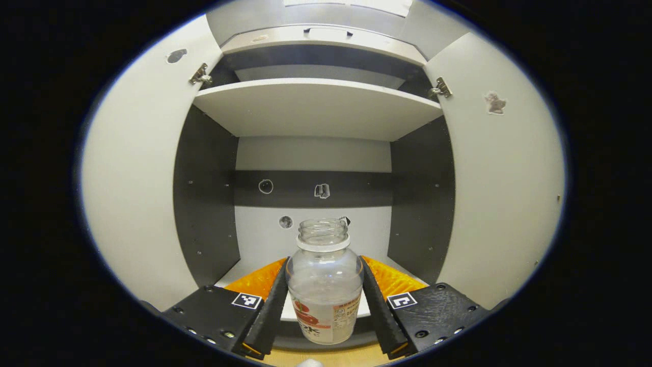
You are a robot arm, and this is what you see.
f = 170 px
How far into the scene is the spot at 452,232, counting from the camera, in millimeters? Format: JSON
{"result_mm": 213}
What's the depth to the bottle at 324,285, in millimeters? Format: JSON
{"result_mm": 88}
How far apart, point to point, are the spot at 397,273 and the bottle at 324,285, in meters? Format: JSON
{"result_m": 0.059}
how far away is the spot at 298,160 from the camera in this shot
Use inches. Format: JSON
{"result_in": 17.1}
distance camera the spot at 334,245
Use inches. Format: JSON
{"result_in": 3.9}
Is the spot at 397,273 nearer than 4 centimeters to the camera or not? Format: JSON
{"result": false}
